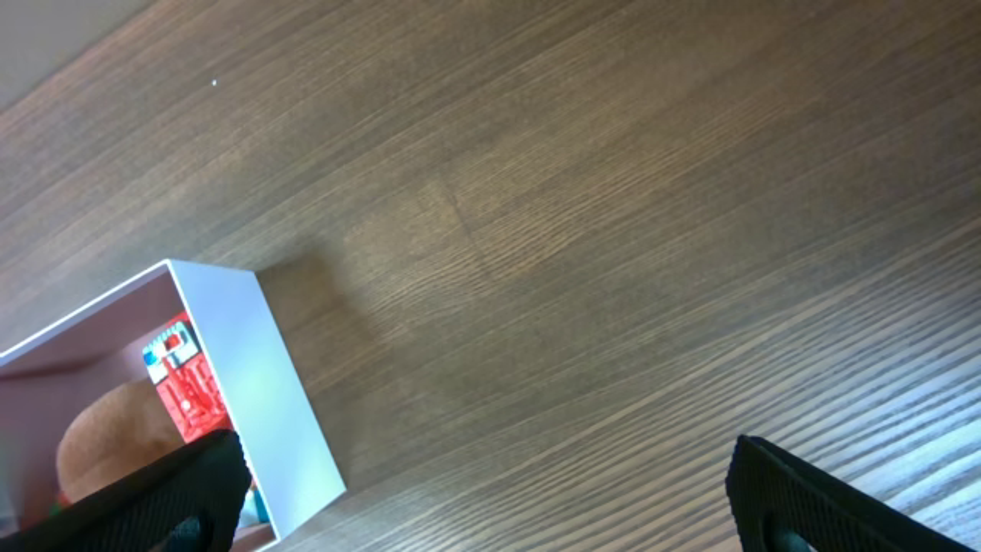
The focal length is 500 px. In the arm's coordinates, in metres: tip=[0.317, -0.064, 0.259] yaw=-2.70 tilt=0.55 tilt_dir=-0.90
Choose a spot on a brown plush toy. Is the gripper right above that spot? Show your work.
Brown plush toy: at (120, 436)
Where the gripper would land: (539, 359)
Offset right in the picture: about -0.276 m
Offset up in the picture: about -0.050 m
Picture right, in the arm's axes = (cos(yaw), sin(yaw)) = (cos(-2.70), sin(-2.70)) = (-0.904, -0.427)
Picture up, in the arm's axes = (-sin(yaw), cos(yaw)) = (0.427, -0.904)
Move = offset right * picture right + offset up * picture up = -0.276 * (-0.904, -0.427) + (-0.050) * (0.427, -0.904) = (0.228, 0.163) m
New position = tip + move = (0.317, -0.064) + (0.228, 0.163) = (0.545, 0.099) m
Length of the move = sqrt(0.228^2 + 0.163^2) = 0.280 m
Lined up (within 0.02 m)? 0.280 >= 0.02, so no
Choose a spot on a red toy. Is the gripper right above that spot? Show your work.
Red toy: at (175, 359)
Where the gripper would land: (539, 359)
Offset right in the picture: about -0.243 m
Offset up in the picture: about 0.001 m
Picture right, in the arm's axes = (cos(yaw), sin(yaw)) = (cos(-2.70), sin(-2.70)) = (-0.904, -0.427)
Picture up, in the arm's axes = (-sin(yaw), cos(yaw)) = (0.427, -0.904)
Move = offset right * picture right + offset up * picture up = -0.243 * (-0.904, -0.427) + 0.001 * (0.427, -0.904) = (0.220, 0.103) m
New position = tip + move = (0.317, -0.064) + (0.220, 0.103) = (0.537, 0.039) m
Length of the move = sqrt(0.220^2 + 0.103^2) = 0.243 m
Lined up (within 0.02 m)? 0.243 >= 0.02, so no
